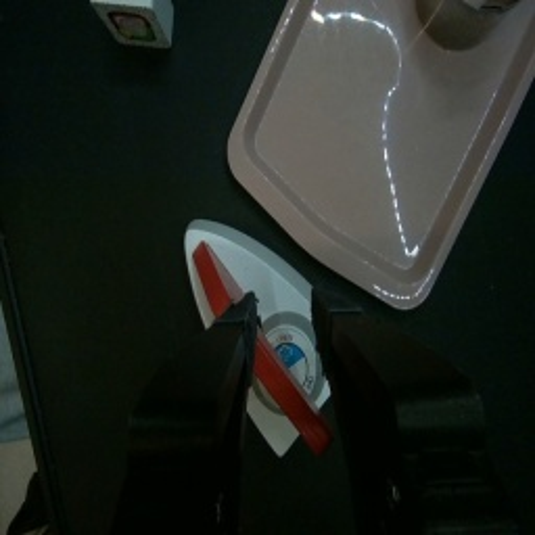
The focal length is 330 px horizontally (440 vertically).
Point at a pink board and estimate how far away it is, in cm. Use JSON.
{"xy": [373, 143], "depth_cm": 21.5}
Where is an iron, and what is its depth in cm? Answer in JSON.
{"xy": [266, 289], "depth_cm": 18.8}
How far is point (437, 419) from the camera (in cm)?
7.1
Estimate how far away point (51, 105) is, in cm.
22.4
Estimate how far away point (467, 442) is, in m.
0.071
